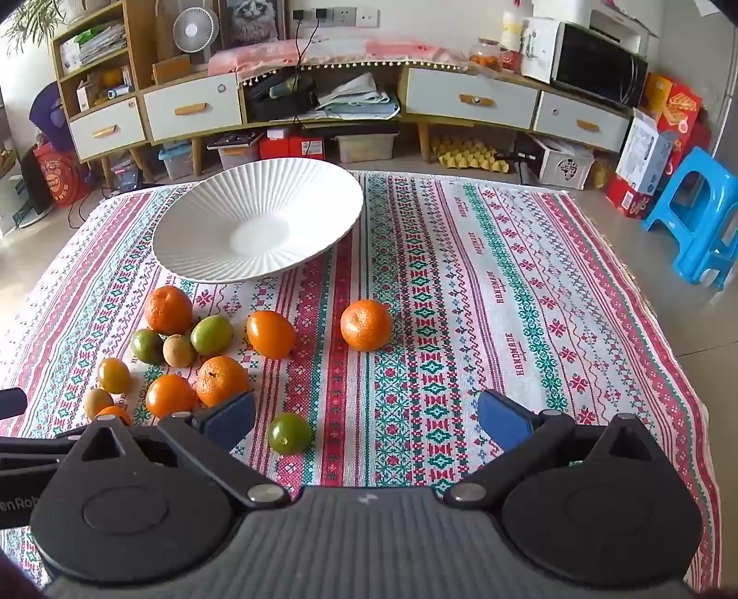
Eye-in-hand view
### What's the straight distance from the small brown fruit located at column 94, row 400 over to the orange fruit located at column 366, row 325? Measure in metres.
0.214 m

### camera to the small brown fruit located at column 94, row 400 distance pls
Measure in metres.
Looks like 0.190 m.

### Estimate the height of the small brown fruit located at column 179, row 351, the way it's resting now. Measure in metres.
I'd say 0.023 m.

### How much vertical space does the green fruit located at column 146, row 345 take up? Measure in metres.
I'd say 0.024 m.

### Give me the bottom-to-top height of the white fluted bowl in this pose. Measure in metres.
Its top is 0.042 m up.

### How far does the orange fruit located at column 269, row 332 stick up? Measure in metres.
It stands 0.031 m high.

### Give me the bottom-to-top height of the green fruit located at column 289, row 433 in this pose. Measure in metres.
I'd say 0.021 m.

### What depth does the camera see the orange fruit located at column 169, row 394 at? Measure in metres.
Around 0.197 m.

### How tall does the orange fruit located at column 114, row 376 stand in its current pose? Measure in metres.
I'd say 0.025 m.

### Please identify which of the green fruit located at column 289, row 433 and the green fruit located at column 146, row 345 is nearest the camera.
Going with the green fruit located at column 289, row 433.

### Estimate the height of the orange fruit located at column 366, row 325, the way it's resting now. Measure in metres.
Its top is 0.029 m up.

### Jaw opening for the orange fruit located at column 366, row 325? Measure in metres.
roughly 0.037 m

